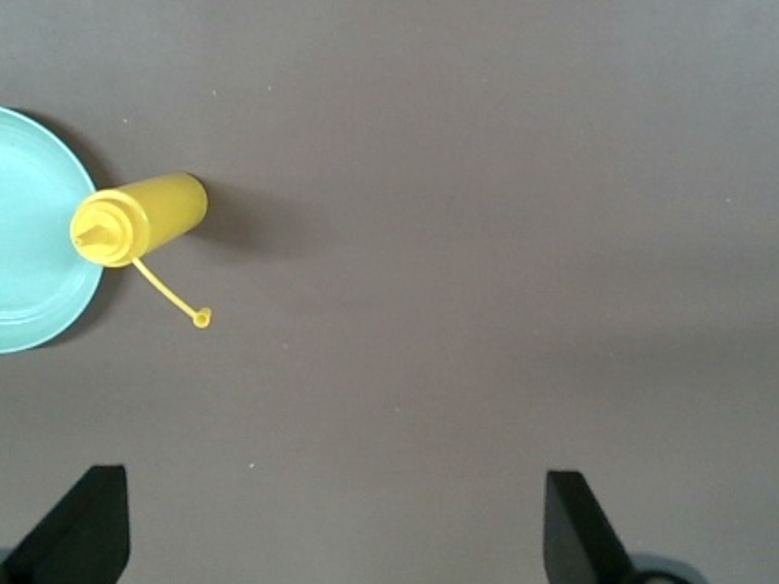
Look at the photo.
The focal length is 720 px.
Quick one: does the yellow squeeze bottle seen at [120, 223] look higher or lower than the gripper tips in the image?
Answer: higher
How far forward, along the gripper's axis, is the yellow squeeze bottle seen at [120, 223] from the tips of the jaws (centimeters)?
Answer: 26 cm
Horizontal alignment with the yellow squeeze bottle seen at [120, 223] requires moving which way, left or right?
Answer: left
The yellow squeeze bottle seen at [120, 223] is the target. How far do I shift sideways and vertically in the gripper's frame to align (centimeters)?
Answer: 14 cm left, 3 cm up
